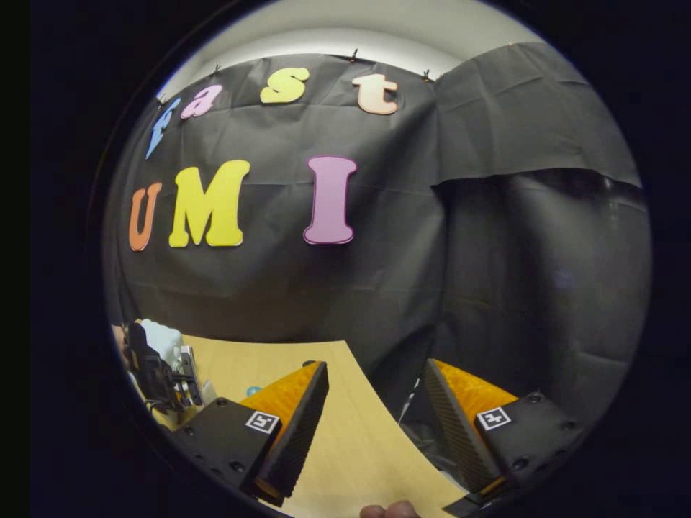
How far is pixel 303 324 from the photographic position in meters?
0.729

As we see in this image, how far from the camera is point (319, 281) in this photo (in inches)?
28.35

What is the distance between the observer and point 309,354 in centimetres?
65.8

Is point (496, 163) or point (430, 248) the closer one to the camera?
point (496, 163)

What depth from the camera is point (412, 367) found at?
85.4 cm

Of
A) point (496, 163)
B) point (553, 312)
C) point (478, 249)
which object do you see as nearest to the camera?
point (553, 312)

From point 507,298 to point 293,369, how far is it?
713 mm

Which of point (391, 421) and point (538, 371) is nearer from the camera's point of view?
point (391, 421)

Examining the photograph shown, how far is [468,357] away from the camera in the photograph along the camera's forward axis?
69.7 centimetres

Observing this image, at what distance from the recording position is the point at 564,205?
0.381 m

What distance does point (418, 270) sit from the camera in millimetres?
793

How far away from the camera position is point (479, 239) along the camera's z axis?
692mm

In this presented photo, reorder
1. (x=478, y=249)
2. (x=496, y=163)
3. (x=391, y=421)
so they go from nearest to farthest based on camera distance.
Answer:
1. (x=391, y=421)
2. (x=496, y=163)
3. (x=478, y=249)

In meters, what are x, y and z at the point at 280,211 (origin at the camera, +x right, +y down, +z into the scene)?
(-0.203, -0.163, 0.661)

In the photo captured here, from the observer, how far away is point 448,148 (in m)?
0.743

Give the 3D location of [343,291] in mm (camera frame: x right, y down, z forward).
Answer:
(-7, 123, 743)

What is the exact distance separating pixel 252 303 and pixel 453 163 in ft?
3.039

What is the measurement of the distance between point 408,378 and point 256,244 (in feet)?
2.902

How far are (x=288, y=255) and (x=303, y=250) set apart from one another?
0.048m

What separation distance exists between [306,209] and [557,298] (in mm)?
807

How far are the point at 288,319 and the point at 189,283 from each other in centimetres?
37.8

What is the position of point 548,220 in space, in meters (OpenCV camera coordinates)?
(0.567, -0.130, 0.433)
